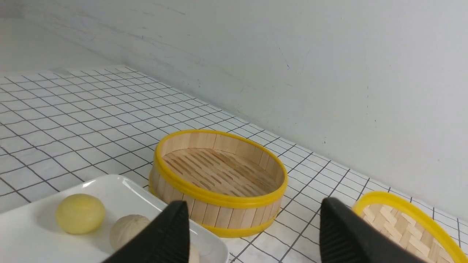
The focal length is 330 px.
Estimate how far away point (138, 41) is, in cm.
109.1
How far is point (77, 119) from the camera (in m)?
0.697
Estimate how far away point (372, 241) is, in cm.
8.5
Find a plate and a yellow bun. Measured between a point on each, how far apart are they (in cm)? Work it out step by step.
Plate: at (34, 241), depth ≈ 38.2 cm
Yellow bun: at (80, 213), depth ≈ 39.6 cm
Gap across the image ≈ 5.5 cm
Depth gap = 39.6 - 38.2 = 1.4 cm
Total distance = √(gap across the image² + depth gap²) = √(5.5² + 1.4²) = 5.7 cm
